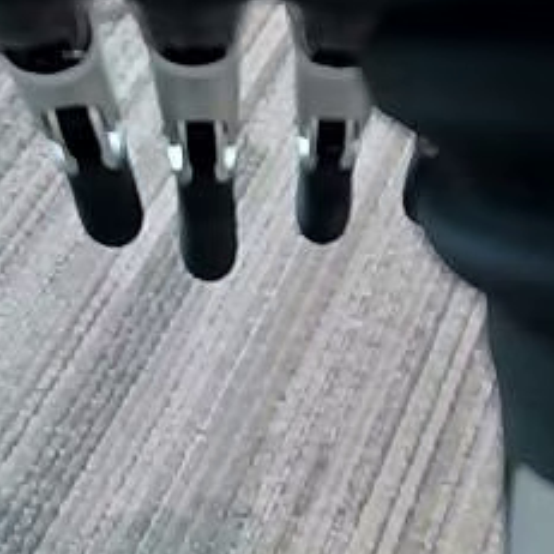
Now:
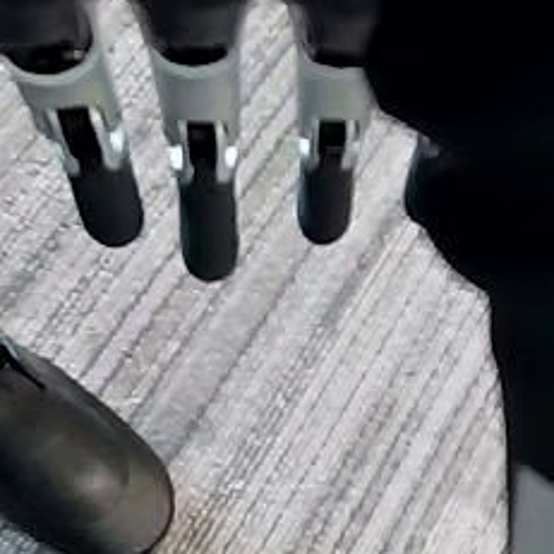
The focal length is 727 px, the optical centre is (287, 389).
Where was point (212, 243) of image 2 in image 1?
on the gripper
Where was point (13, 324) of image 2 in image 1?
out of view
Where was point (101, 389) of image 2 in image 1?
out of view
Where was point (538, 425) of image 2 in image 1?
on the gripper
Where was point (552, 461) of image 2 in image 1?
on the gripper
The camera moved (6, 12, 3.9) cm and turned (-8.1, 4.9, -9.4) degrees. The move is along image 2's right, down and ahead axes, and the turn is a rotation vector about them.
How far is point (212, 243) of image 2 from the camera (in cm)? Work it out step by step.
In image 1: it moves with the camera, so can't triangulate
Depth: about 17.6 cm
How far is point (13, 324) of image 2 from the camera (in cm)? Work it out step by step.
In image 1: out of view, so can't triangulate
Depth: about 36.4 cm
